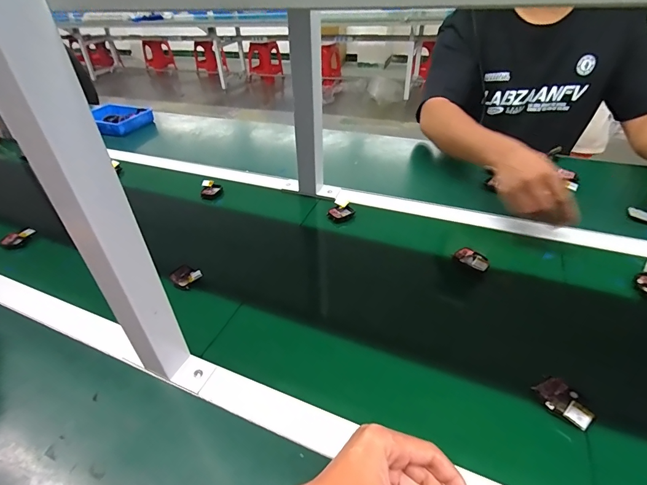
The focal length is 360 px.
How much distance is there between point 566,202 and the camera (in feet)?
1.794

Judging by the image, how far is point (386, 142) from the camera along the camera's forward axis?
0.931 m

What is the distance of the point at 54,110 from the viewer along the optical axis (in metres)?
0.227

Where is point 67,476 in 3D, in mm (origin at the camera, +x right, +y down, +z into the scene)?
(-247, 224, 331)

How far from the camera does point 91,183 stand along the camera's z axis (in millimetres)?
266

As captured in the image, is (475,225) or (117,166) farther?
(117,166)

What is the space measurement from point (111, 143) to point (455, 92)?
88.7 centimetres

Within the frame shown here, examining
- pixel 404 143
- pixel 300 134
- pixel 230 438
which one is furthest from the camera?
pixel 404 143

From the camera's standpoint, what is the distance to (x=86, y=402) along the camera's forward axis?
38.5 centimetres

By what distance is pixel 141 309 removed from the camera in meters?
0.352

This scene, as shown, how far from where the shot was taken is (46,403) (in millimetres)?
389

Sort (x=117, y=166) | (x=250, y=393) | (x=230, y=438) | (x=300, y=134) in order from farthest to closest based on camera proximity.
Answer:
(x=117, y=166) > (x=300, y=134) > (x=250, y=393) > (x=230, y=438)

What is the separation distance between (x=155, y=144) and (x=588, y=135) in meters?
1.337

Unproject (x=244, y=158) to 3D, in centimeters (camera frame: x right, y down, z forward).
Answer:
(-20.9, -22.0, 93.9)

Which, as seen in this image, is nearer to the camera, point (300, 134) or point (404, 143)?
point (300, 134)

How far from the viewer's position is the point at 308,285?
32.79 inches

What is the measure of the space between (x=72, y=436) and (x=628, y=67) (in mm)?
1197

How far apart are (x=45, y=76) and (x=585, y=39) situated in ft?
3.149

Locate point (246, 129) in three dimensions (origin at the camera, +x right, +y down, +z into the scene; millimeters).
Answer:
(-210, -303, 957)

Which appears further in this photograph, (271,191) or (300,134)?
(271,191)

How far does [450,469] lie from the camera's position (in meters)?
0.301

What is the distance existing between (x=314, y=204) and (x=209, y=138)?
0.447m

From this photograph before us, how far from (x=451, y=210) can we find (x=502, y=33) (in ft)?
1.463
